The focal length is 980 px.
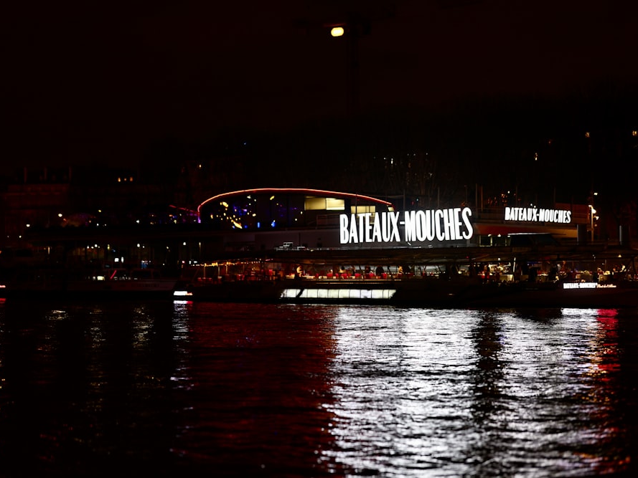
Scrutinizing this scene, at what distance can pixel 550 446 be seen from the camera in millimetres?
21852

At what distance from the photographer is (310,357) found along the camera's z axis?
3926 centimetres

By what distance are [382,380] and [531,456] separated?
38.0 ft

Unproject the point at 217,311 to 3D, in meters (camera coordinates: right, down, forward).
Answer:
(-7.48, 5.32, 71.65)

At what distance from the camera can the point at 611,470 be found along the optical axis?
19.8m

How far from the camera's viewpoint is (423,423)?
80.9ft

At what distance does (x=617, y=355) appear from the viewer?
38.8 metres

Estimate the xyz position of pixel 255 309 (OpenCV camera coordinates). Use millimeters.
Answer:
(-4771, 5314, 73742)

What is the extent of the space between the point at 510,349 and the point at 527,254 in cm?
3169

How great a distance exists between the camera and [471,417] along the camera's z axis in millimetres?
25521

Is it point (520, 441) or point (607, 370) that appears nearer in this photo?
point (520, 441)

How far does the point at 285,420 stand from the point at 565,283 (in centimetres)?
4839

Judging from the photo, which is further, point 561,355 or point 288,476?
point 561,355

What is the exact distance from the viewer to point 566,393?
29.3 m

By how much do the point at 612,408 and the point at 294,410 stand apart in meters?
8.78

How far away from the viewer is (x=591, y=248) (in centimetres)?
6980

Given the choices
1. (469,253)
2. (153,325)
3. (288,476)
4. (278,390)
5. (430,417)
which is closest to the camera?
(288,476)

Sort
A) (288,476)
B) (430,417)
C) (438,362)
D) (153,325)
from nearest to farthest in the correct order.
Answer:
(288,476) < (430,417) < (438,362) < (153,325)

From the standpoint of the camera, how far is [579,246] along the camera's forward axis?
231 feet

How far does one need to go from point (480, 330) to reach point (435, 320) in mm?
7946

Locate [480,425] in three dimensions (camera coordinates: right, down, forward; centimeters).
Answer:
(404, 467, 2438)

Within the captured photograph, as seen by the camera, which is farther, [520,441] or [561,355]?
[561,355]

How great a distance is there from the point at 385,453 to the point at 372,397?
25.2ft
